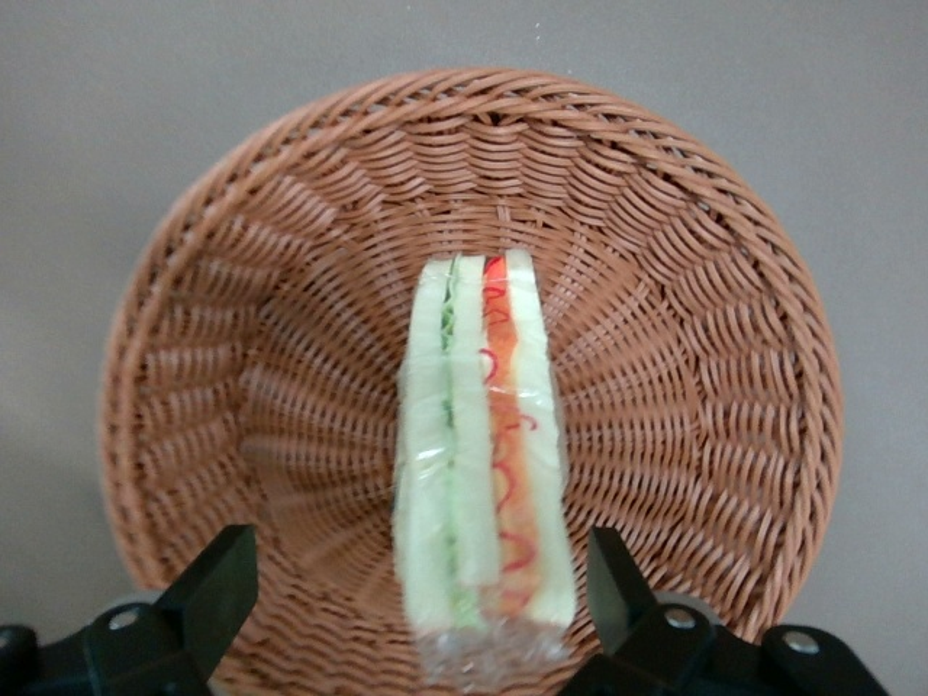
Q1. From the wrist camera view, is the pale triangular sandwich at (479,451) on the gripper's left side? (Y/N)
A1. N.

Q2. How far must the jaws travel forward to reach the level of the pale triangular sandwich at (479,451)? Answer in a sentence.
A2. The along-axis distance from the fingertips to the pale triangular sandwich at (479,451) works out to 1.5 centimeters.

